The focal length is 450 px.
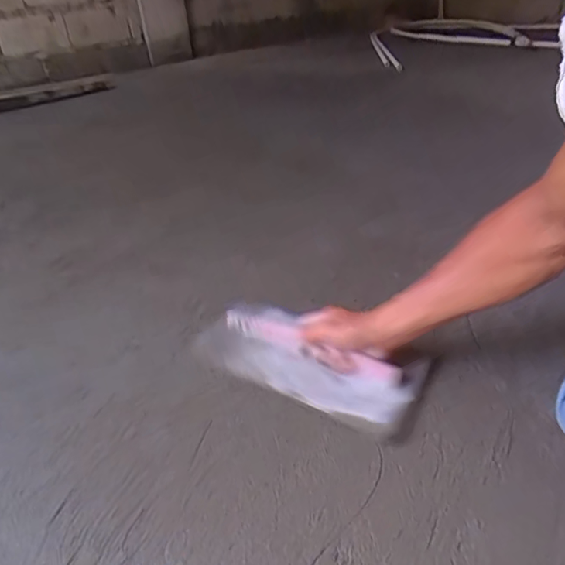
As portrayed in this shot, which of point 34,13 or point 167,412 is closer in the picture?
point 167,412

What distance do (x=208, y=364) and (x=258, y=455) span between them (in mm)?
172

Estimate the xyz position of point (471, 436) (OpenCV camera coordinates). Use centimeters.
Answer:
(22.4, 18.3, 53.9)

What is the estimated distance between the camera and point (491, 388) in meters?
0.599

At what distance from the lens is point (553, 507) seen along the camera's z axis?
467 mm

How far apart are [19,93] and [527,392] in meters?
2.662

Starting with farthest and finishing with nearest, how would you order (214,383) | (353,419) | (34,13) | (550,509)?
(34,13) → (214,383) → (353,419) → (550,509)

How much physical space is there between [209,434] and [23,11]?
8.309 feet

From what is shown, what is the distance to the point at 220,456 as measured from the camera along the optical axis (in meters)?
0.541

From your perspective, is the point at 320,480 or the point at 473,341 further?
the point at 473,341

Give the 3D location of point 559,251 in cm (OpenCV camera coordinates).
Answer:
(27.7, -3.1, 45.4)

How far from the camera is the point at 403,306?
1.795ft

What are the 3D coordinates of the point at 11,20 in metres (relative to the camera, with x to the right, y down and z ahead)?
(-1.313, -1.272, 2.209)

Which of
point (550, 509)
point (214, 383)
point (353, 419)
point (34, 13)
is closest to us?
point (550, 509)

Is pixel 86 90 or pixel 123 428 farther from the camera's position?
pixel 86 90

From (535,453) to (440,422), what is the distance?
0.104 metres

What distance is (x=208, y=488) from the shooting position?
1.681ft

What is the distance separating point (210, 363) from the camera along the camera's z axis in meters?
0.663

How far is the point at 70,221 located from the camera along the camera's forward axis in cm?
108.2

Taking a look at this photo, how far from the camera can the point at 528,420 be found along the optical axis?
545mm

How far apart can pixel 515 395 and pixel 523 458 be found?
9.6cm

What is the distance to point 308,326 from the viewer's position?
24.51 inches

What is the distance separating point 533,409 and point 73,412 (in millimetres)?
590
